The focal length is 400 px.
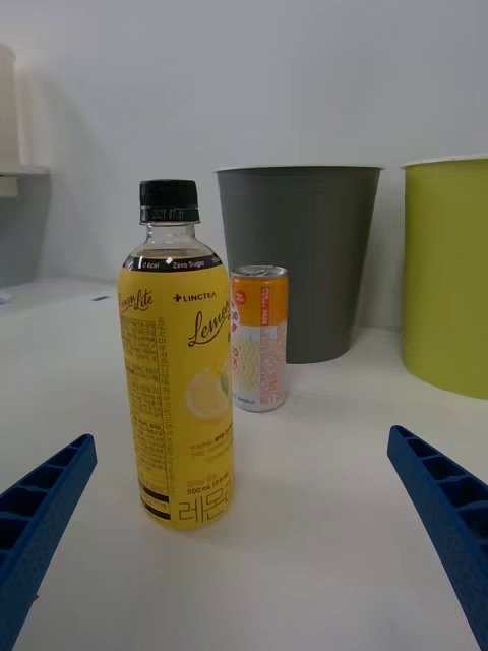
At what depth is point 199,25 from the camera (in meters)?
0.646

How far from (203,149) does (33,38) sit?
0.492m

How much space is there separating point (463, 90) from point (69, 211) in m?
0.820

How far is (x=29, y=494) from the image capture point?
117mm

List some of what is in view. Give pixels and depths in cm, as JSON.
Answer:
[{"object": "gray bin", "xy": [299, 255], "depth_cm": 44.3}, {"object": "yellow-labelled plastic bottle", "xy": [183, 366], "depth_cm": 21.2}, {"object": "light green bin", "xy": [449, 276], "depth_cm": 38.9}]

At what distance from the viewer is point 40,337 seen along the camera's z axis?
59.3 centimetres

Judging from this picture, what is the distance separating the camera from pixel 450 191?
0.363 meters

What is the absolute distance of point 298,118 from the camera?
23.71 inches

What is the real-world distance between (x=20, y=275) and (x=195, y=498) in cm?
104.7

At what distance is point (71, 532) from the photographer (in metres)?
0.249

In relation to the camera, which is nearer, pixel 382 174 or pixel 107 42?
pixel 382 174

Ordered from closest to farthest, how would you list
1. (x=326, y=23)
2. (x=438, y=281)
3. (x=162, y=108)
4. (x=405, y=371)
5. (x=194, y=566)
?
1. (x=194, y=566)
2. (x=438, y=281)
3. (x=405, y=371)
4. (x=326, y=23)
5. (x=162, y=108)

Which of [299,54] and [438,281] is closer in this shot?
[438,281]

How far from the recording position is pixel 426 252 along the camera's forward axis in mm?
404

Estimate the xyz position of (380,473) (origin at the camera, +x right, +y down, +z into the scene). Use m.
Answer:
(0.105, 0.112, 0.301)

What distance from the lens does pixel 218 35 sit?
0.634 m

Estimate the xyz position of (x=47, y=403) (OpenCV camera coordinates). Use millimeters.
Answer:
(-201, 79, 407)

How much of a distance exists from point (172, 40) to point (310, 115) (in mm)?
300
